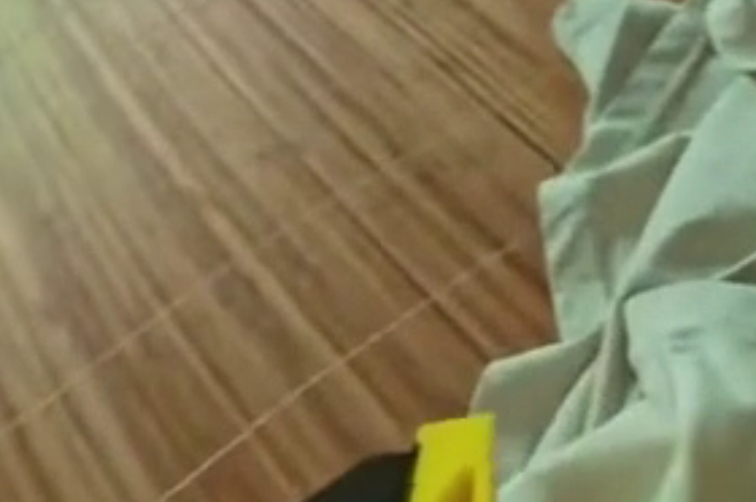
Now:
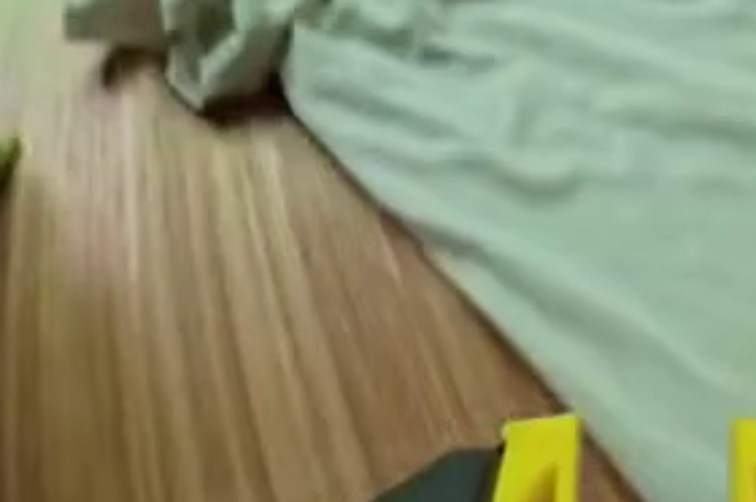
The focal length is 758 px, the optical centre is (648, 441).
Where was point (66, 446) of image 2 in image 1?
out of view
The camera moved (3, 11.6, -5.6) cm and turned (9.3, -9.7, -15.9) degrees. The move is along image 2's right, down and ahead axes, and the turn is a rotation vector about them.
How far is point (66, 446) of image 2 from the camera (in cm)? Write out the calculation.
In image 1: out of view, so can't triangulate
Depth by eye ≈ 24.5 cm
